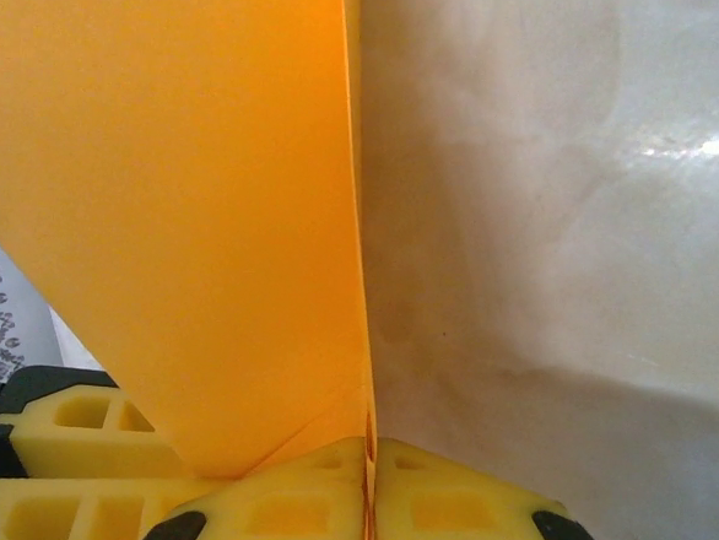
- What's the 3D distance the surface at [595, 102] to the surface at [626, 345] in centimetres?
- 3.3 cm
- Could you estimate how far the surface at [469, 64] is from the camera in centimetres?
- 7.5 cm
- Guess how far the surface at [341, 459] is from the lens. (Unit: centimetres)
- 7.9 cm
- Is it more than 10 cm from the camera to the surface at [595, 102]? Answer yes or no.
- No
